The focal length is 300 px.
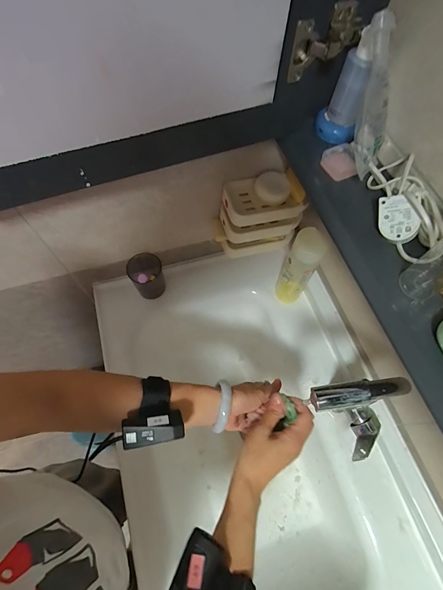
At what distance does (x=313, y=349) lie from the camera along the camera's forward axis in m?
0.65

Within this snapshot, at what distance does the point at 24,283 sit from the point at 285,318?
562 millimetres

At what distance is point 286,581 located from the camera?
536mm

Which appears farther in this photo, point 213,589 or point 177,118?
point 177,118

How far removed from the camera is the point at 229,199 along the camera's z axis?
0.54 metres

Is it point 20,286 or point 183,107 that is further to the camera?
point 20,286

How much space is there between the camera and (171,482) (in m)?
0.65

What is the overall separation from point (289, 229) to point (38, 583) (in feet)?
1.96

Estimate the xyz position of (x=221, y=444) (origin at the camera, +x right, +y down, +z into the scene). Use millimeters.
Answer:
(0, 330, 659)

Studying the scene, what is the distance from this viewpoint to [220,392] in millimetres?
417

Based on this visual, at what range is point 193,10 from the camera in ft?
0.67

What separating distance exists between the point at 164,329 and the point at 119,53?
0.58 m

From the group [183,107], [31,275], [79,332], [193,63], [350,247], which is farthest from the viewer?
[79,332]

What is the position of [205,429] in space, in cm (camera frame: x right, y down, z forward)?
(-3.6, 30.6, 67.7)

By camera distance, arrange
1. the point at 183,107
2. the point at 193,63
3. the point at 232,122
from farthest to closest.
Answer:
the point at 232,122
the point at 183,107
the point at 193,63

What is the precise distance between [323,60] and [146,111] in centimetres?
22.5

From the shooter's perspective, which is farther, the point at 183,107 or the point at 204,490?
the point at 204,490

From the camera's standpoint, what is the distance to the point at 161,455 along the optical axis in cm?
67.7

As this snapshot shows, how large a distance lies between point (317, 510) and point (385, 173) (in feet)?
2.19

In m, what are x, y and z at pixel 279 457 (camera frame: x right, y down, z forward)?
(0.075, 0.209, 0.384)

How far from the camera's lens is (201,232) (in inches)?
25.49

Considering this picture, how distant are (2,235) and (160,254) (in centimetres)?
28.7

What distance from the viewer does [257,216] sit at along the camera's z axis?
0.54 m
